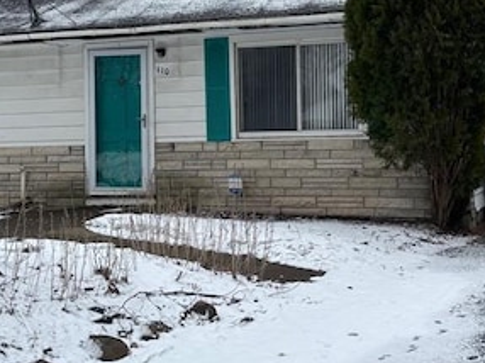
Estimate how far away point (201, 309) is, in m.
5.760
